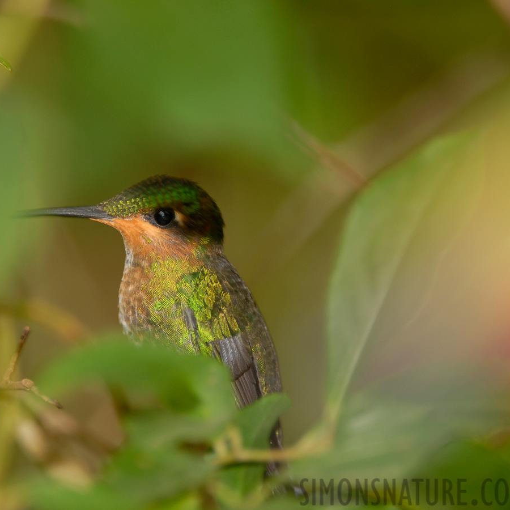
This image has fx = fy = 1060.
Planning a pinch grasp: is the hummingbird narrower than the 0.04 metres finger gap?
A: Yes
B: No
A
